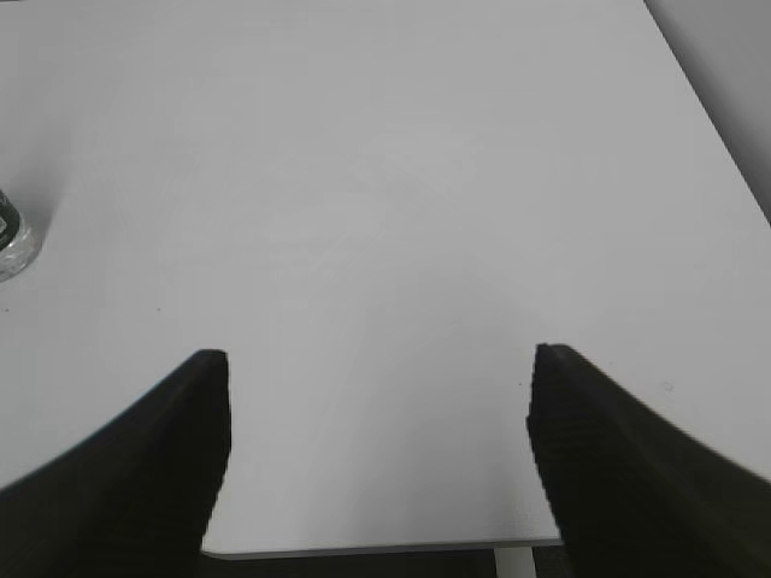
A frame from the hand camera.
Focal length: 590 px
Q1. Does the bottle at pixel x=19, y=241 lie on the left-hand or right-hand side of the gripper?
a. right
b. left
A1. b. left

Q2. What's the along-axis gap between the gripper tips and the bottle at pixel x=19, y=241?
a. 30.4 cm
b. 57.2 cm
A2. a. 30.4 cm

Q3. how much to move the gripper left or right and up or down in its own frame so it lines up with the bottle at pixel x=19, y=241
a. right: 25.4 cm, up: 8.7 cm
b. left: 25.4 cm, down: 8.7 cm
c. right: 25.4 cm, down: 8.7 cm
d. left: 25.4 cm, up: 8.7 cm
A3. b. left: 25.4 cm, down: 8.7 cm

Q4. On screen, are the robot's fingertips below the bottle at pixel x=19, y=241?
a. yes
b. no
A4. a. yes

